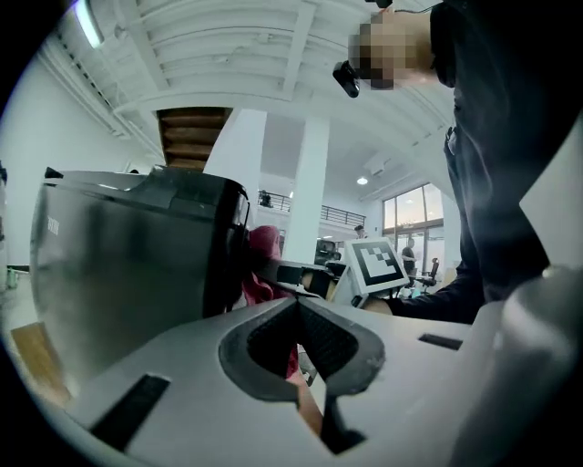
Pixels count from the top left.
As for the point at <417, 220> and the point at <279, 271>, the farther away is the point at <417, 220>.
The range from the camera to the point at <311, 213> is 1023 mm.
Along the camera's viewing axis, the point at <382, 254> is 143 mm out.
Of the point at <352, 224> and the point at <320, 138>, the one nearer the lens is the point at <320, 138>.
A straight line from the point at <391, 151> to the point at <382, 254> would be 2217 mm long.
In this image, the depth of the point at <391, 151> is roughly 1559 mm.
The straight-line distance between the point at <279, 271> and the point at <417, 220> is 7235 mm.
